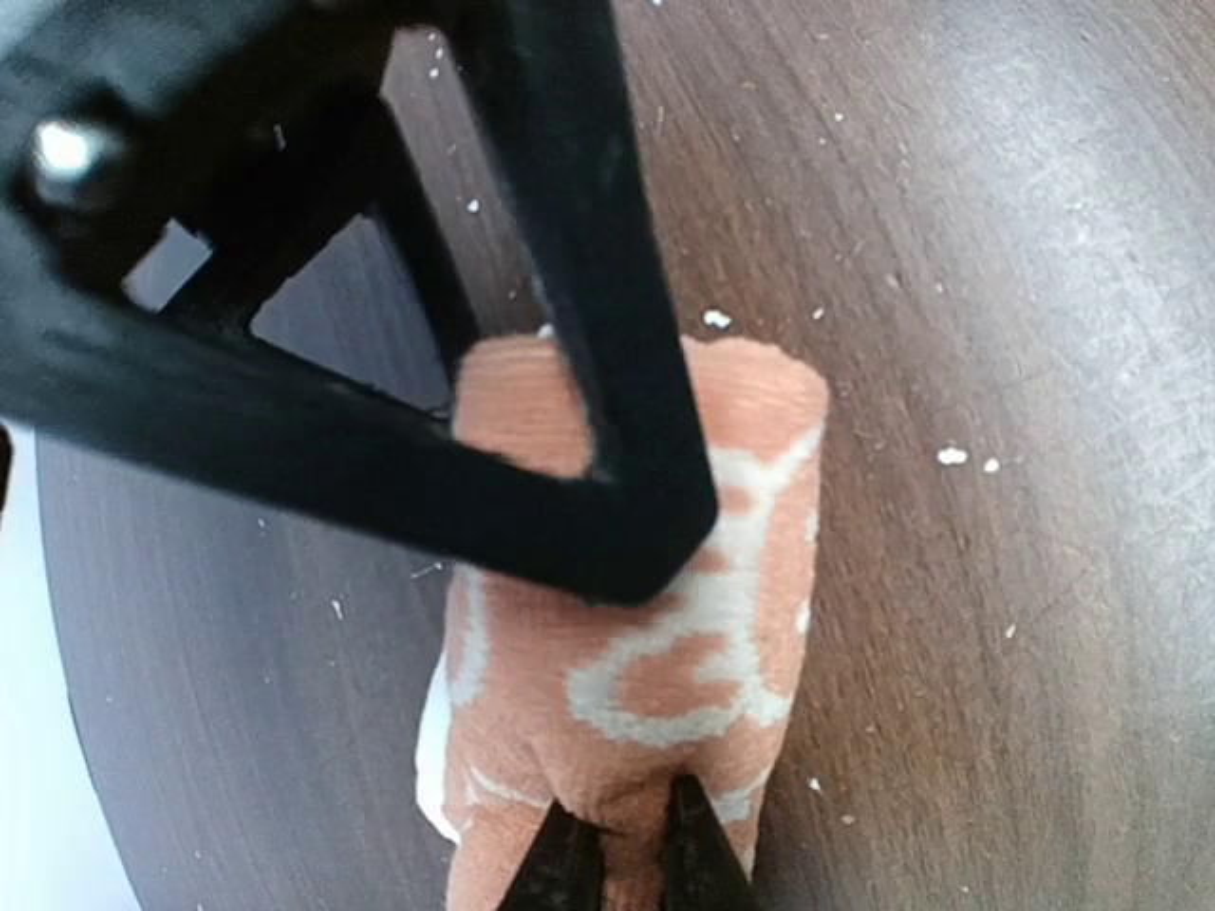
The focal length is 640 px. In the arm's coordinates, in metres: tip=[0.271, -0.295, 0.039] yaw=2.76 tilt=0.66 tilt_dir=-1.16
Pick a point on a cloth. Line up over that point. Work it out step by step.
Cloth: pixel (566, 701)
Where the gripper would land: (703, 743)
Offset right in the picture ≈ -0.001 m
Offset up in the picture ≈ 0.023 m
Picture right, in the arm's axes = (cos(yaw), sin(yaw)) = (cos(2.76), sin(2.76)) = (-0.928, 0.372)
Picture up, in the arm's axes = (-sin(yaw), cos(yaw)) = (-0.372, -0.928)
Move = offset right × picture right + offset up × picture up = -0.001 × (-0.928, 0.372) + 0.023 × (-0.372, -0.928) = (-0.008, -0.022) m
Goal = tip + move = (0.271, -0.295) + (-0.008, -0.022) = (0.263, -0.317) m
Distance to move = √((-0.008)² + (-0.022)²) = 0.023 m
Lined up already (within 0.02 m)? 0.023 ≥ 0.02, so no
